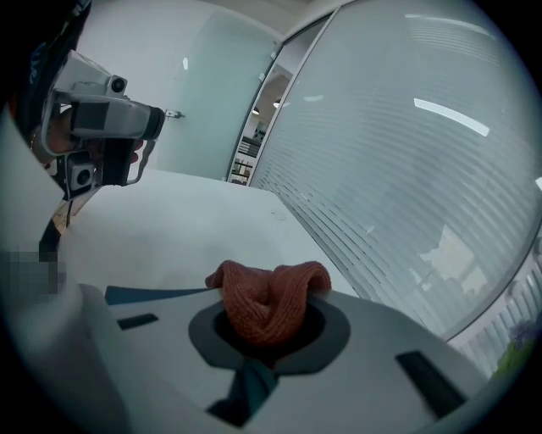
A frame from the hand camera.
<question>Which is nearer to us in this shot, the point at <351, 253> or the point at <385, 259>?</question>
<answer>the point at <385, 259></answer>
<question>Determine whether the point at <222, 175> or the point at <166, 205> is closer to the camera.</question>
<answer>the point at <166, 205></answer>
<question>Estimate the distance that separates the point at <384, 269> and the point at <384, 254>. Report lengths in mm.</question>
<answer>37 mm</answer>
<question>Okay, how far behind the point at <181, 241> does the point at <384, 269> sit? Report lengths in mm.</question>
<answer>33 mm</answer>
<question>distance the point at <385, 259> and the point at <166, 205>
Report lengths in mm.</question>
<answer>534 mm</answer>
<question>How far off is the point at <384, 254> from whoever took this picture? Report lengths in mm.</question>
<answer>240 mm</answer>
